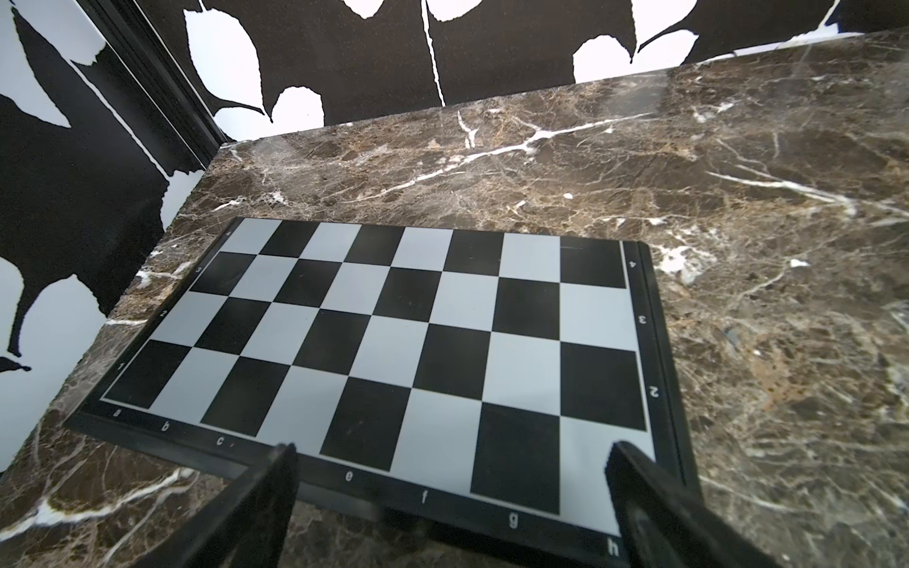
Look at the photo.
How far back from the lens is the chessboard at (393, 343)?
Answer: 156mm
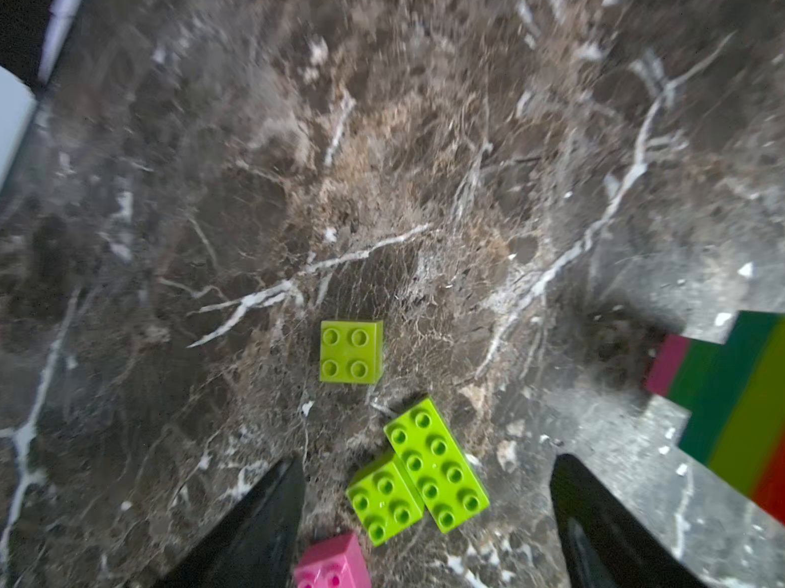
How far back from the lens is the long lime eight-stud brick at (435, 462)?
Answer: 189mm
